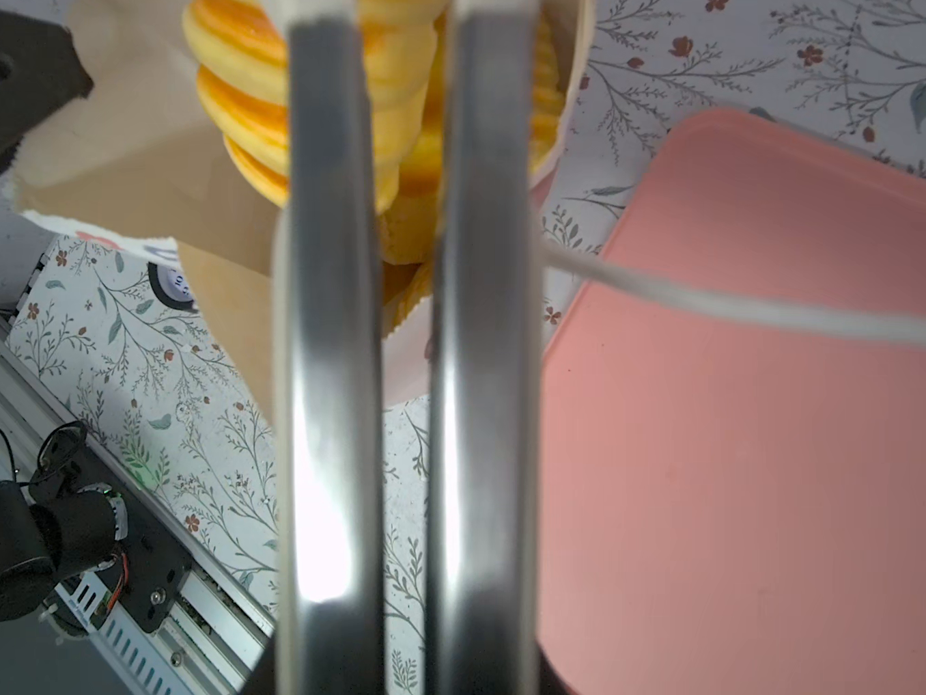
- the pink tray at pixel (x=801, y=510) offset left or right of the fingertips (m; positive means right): 0.246
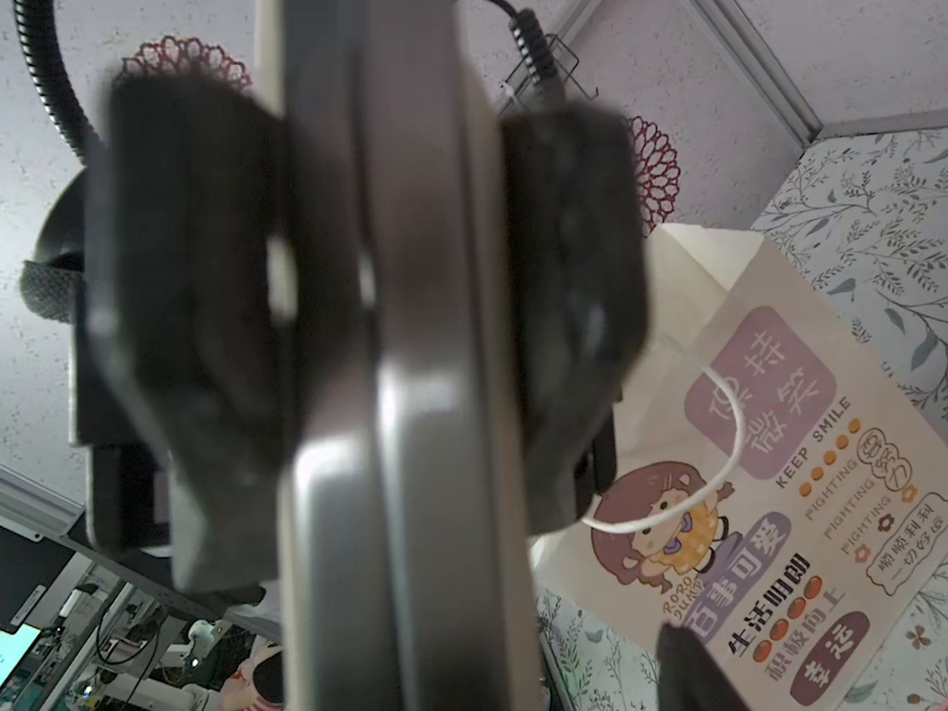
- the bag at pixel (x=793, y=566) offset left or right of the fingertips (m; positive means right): 0.164
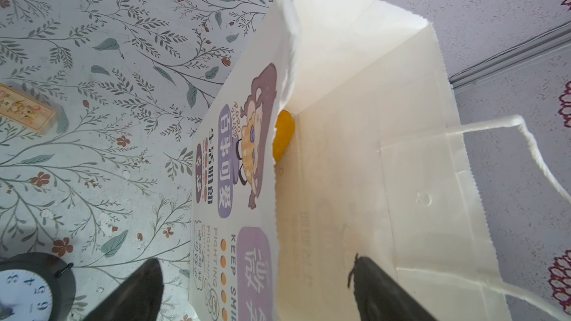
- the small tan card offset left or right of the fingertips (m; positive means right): -0.280
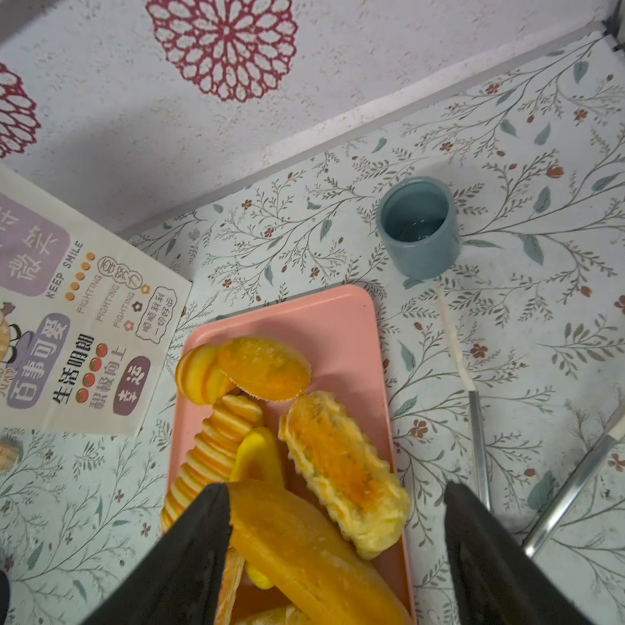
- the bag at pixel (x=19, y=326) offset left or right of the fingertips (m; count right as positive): -0.305
